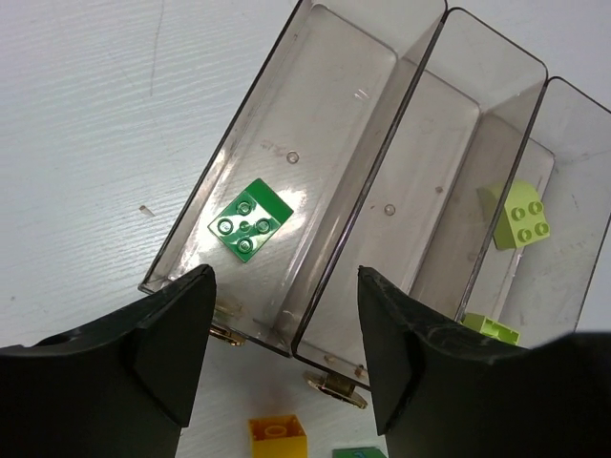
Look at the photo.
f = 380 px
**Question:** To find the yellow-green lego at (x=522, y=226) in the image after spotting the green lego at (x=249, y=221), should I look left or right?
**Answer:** Right.

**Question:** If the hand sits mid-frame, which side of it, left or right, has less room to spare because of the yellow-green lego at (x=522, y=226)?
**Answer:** Right.

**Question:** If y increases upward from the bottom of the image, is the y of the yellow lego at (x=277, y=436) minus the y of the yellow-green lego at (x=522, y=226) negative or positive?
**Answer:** Negative.

